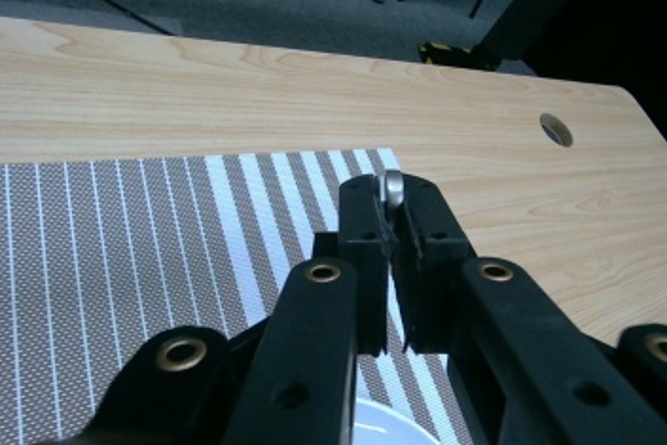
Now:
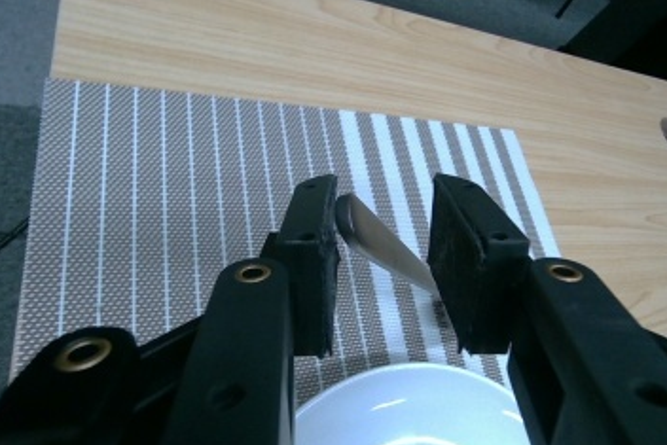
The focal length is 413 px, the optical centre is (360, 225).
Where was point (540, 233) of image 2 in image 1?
hidden
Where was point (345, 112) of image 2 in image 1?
[212, 157]
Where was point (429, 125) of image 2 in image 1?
[301, 157]
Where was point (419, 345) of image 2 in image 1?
hidden
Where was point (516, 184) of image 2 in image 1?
hidden
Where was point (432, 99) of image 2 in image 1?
[305, 130]
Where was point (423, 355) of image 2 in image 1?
hidden
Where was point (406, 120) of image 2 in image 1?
[277, 155]
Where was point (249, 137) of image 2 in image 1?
[107, 198]
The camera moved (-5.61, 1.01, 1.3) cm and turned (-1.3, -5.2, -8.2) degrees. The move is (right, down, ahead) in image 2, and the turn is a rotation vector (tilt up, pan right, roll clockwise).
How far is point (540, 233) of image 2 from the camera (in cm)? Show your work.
Same point in image 1: hidden, so can't triangulate
Depth by eye ≈ 29.2 cm
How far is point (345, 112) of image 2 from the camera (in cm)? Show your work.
Same point in image 1: (212, 157)
Lens distortion: small
Corrected for the turn = (212, 157) rotated by (1.3, 5.2, 8.2) degrees = (264, 132)
Shift in x = 264 − 345 = -81 px
Pixels from centre = 264 − 360 = -96 px
Depth = (focal length × move right − pixels from centre × move ahead) ÷ shift = (413 × (-5.61) − (-96) × 1.3) ÷ (-81) = (-2316.93 − (-124.8)) ÷ (-81) = -2192.13 ÷ (-81) = 27.1 cm
